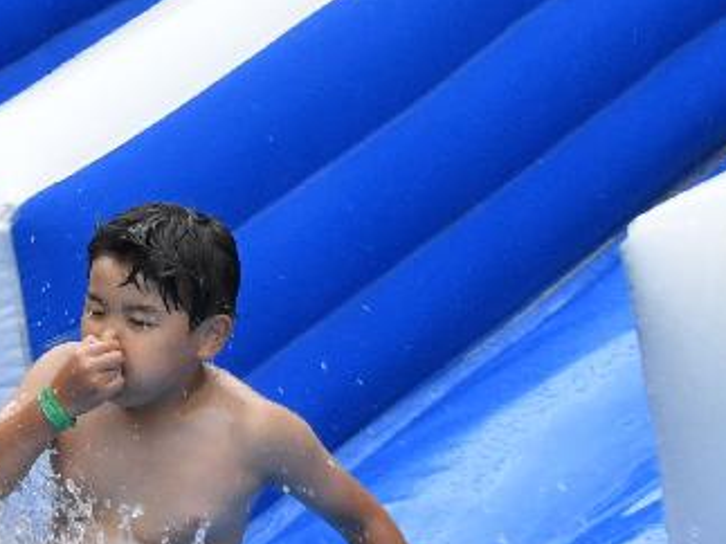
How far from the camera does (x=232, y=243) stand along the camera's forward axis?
4927 mm

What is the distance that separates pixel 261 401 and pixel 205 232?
0.91 feet

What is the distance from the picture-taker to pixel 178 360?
4903 mm

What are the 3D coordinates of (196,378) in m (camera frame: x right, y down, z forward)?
(-0.15, 0.10, 5.08)

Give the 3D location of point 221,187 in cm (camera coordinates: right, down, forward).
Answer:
(-16, -9, 606)

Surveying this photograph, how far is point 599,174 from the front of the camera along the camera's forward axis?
22.4 feet

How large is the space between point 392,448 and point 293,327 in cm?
22

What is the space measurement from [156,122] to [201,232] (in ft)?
3.64

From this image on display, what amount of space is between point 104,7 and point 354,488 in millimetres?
2729

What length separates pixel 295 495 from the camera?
510 centimetres

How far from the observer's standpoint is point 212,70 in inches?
241

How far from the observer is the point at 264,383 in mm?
6191

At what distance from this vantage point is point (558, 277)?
6838 millimetres

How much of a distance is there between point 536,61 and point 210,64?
627mm

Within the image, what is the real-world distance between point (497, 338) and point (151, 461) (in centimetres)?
173

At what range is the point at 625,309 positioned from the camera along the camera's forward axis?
6.58 meters

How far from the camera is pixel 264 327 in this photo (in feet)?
20.3

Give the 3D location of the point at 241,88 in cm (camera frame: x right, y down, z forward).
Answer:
(-14, -21, 615)
